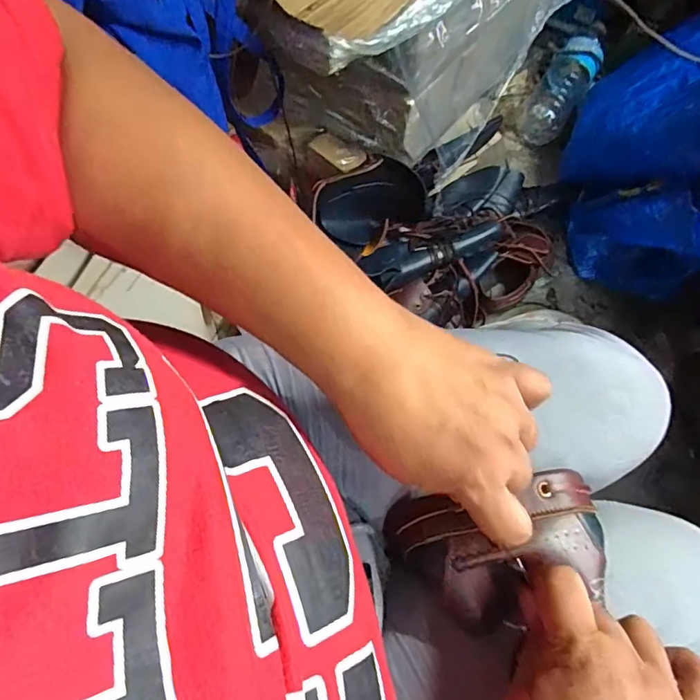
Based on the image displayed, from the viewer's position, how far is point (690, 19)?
812 mm

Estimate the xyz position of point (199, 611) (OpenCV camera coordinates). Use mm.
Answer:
(-44, 76, 150)

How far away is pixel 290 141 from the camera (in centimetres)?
67.3

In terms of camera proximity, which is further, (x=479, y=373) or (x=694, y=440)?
(x=694, y=440)

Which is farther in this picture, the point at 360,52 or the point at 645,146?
the point at 645,146

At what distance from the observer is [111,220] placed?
0.230 metres

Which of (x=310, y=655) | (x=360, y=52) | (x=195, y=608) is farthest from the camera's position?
(x=360, y=52)

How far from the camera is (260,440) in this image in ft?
0.758

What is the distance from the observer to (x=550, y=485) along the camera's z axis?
0.985 ft

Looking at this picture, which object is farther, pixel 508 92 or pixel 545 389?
pixel 508 92

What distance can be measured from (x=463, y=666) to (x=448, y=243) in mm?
522

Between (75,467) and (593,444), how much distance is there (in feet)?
0.983

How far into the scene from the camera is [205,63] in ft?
1.338

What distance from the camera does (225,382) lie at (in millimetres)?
250

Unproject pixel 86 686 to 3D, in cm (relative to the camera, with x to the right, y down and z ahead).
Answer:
(-6.5, 8.4, 12.8)

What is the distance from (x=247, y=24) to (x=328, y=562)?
0.430m

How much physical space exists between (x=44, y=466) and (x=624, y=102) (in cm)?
86.3

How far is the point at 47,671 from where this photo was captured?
12.3 cm

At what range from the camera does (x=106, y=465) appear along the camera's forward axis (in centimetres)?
14.4

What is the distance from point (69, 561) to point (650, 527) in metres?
0.363

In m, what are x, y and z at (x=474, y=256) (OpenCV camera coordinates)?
(0.185, -0.140, 0.767)

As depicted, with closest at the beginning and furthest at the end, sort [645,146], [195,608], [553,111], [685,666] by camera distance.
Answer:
[195,608] < [685,666] < [645,146] < [553,111]

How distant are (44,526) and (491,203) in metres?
0.769
